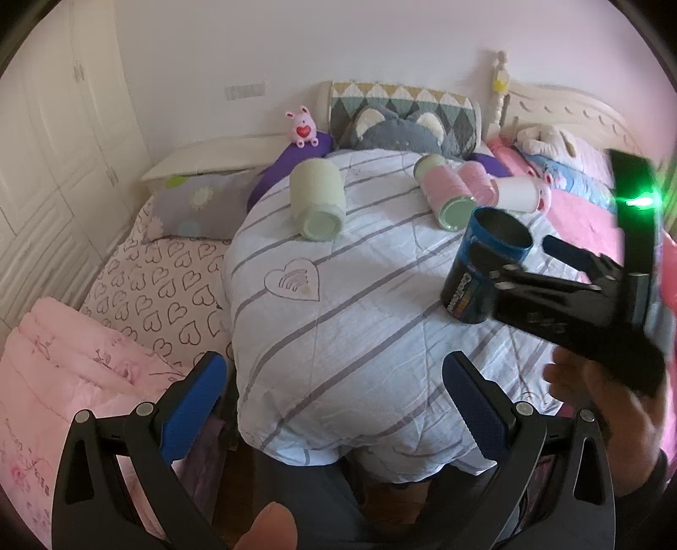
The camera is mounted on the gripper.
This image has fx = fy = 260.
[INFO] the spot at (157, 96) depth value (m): 1.11
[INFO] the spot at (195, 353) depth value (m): 0.70
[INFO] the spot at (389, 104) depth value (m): 0.93
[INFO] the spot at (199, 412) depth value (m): 0.08
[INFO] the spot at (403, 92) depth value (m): 0.93
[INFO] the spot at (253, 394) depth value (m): 0.27
